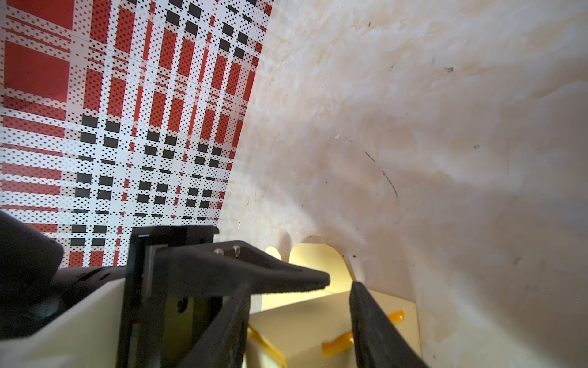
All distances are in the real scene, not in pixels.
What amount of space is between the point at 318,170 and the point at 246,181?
216mm

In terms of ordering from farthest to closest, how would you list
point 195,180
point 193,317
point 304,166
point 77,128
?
1. point 195,180
2. point 77,128
3. point 304,166
4. point 193,317

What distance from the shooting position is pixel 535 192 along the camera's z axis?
0.314 ft

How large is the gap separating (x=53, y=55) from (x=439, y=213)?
0.591m

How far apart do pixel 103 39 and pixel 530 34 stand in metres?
0.567

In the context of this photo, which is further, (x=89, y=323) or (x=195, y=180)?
(x=195, y=180)

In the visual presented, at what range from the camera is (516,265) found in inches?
3.82

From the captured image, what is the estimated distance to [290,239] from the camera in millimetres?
251

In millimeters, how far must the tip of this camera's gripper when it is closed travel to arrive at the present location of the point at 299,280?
13

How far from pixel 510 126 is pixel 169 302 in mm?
189

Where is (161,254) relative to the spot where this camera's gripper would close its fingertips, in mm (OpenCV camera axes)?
(-69, -15, 11)

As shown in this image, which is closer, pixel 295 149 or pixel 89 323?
pixel 89 323

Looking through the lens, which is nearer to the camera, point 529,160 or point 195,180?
point 529,160

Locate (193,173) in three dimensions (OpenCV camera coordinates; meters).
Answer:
(-0.265, -0.015, 0.520)

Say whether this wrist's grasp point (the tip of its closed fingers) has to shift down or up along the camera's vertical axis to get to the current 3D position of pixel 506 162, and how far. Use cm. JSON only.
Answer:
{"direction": "up", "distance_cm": 5.9}

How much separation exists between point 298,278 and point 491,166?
11.6 centimetres

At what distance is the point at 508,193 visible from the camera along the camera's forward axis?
10.3 cm

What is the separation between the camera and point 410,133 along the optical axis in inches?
5.84

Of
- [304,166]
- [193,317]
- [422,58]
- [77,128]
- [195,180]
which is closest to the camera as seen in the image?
[193,317]

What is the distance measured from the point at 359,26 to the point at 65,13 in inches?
18.92

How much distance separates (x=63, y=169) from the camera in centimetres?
40.1

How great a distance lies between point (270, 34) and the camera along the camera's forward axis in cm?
41.3

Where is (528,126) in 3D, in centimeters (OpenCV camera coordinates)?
(11.3, -2.4, 10.1)

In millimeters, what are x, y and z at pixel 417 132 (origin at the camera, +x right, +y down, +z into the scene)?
(84, -31, 145)

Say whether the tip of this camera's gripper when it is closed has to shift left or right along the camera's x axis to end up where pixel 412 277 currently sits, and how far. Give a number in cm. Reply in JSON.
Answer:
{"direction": "right", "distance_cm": 7.5}

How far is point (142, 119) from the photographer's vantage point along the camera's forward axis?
437 millimetres

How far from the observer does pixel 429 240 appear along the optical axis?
0.422 ft
